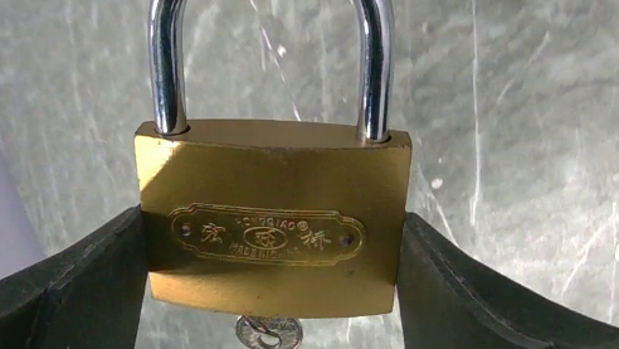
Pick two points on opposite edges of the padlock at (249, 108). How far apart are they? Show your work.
Physical size ≈ 5.4 cm
Edges: (154, 100), (385, 121)
Size in the image = sqrt((385 - 154)^2 + (121 - 100)^2) = 232 px
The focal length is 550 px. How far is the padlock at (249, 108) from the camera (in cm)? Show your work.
Distance from the camera = focal length * physical size / size in the image = 550 * 5.4 / 232 = 12.8 cm
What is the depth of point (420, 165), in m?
0.344
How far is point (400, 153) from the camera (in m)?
0.126
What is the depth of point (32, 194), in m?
0.706
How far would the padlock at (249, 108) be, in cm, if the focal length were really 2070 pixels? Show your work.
Distance from the camera = focal length * physical size / size in the image = 2070 * 5.4 / 232 = 48.2 cm
